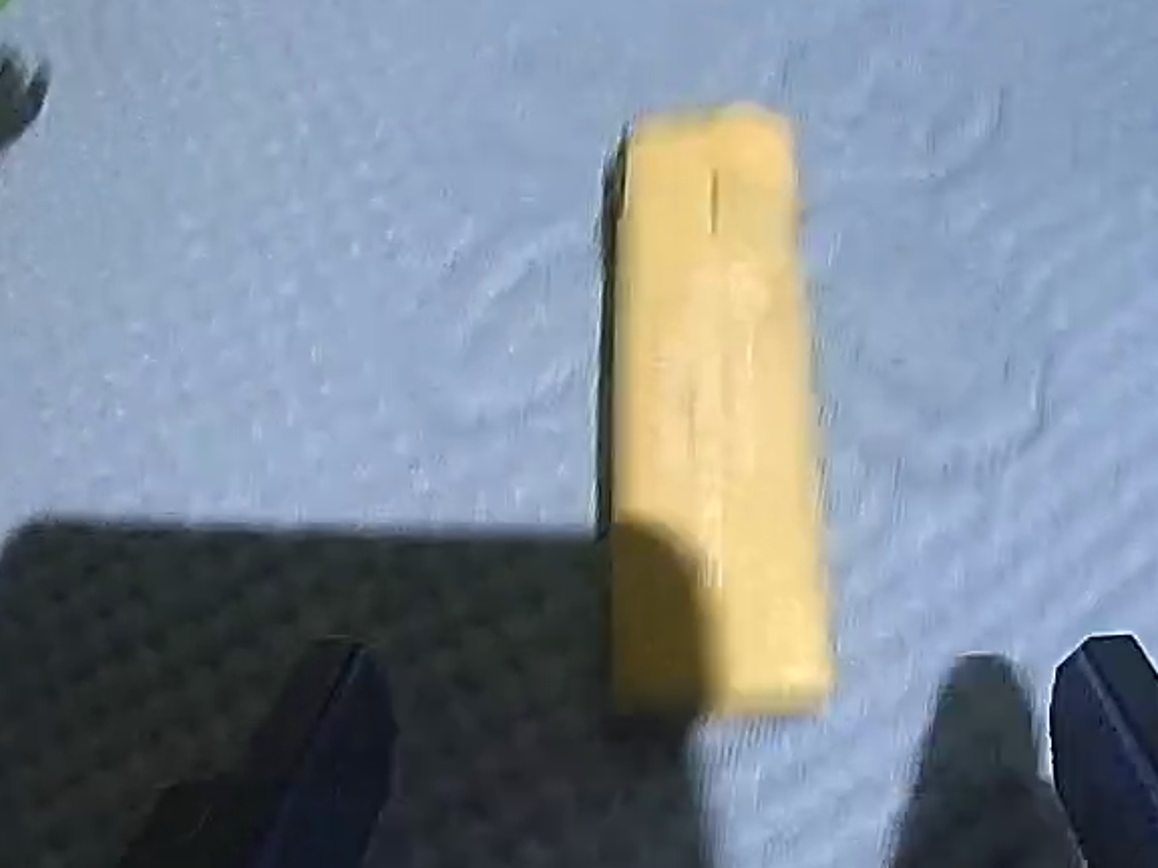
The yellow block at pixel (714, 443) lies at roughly 14.1 centimeters from the camera.
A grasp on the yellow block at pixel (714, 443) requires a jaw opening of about 2.4 centimeters.
